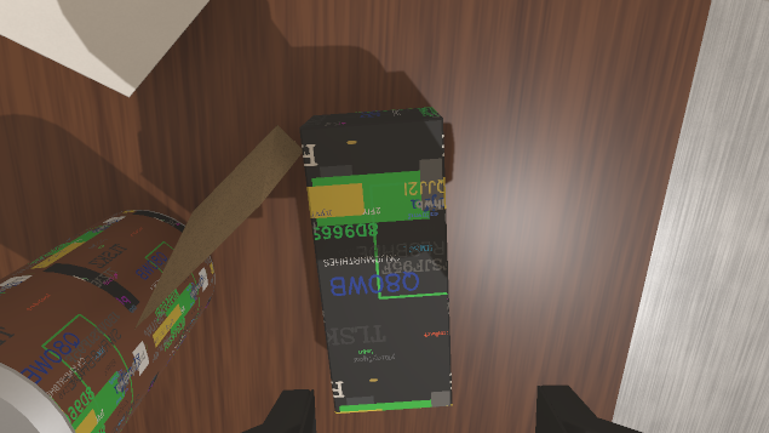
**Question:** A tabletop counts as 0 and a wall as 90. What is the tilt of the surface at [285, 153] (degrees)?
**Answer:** 90

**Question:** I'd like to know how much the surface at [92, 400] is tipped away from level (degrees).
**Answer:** 90

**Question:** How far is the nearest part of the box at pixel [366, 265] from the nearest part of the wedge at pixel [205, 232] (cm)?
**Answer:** 0.6

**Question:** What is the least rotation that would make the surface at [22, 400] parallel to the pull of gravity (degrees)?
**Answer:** 45

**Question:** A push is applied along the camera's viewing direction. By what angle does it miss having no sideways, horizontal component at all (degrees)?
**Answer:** 18

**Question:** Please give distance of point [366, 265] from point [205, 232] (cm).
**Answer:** 6.4

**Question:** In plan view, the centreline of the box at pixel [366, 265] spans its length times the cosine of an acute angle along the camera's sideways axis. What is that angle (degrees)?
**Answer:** 86

